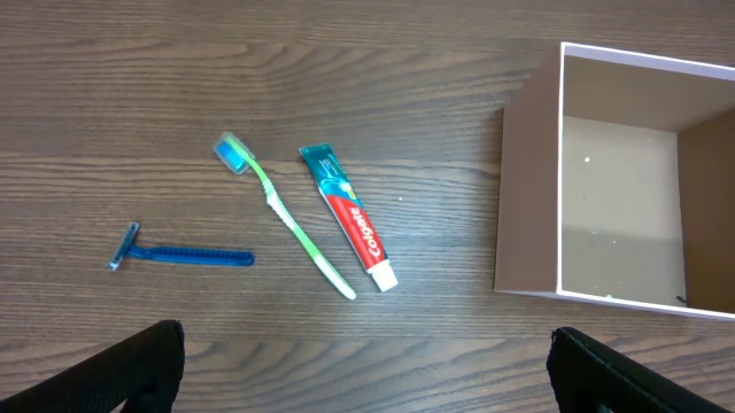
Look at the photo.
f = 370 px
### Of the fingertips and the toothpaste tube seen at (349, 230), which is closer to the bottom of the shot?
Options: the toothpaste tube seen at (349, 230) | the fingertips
the fingertips

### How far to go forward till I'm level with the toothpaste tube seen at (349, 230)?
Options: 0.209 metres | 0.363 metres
0.209 metres

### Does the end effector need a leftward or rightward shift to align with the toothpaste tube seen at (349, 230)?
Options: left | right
left

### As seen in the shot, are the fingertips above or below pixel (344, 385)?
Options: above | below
above

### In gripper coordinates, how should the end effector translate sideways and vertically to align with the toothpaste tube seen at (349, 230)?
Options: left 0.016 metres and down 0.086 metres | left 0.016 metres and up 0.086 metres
left 0.016 metres and down 0.086 metres

